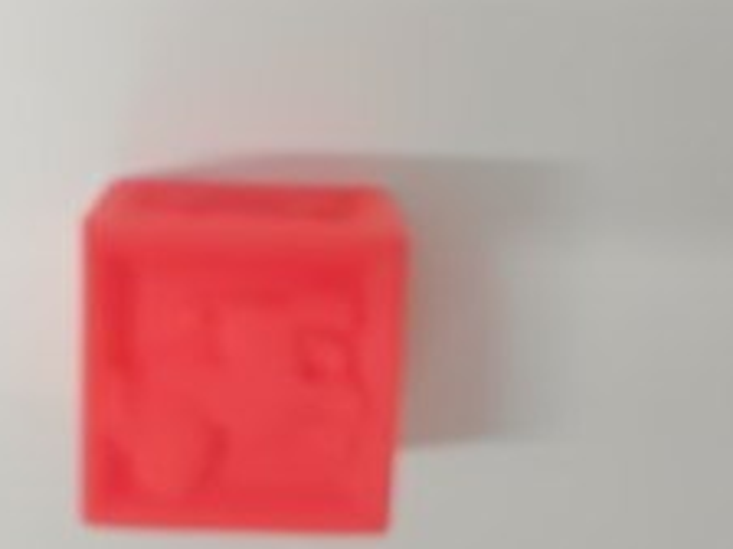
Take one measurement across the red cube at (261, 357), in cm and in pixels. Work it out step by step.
Actual span ≈ 5.3 cm
Edge pixels: (85, 351), (399, 362)
Apparent span = sqrt((399 - 85)^2 + (362 - 351)^2) = 314 px
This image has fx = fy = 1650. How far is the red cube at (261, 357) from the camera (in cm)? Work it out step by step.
Depth = focal length * actual span / apparent span = 1650 * 5.3 / 314 = 27.9 cm
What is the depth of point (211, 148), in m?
0.320
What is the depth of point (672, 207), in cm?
32.2
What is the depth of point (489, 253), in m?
0.325
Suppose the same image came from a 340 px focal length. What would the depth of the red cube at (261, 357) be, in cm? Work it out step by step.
Depth = focal length * actual span / apparent span = 340 * 5.3 / 314 = 5.7 cm
